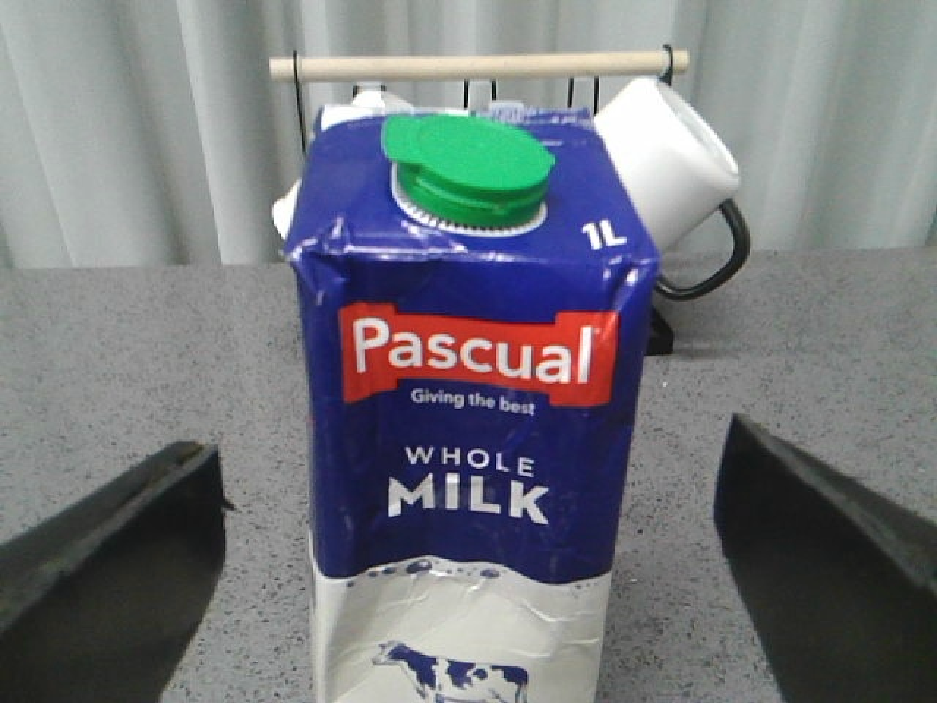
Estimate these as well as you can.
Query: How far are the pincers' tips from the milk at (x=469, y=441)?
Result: ~37 mm.
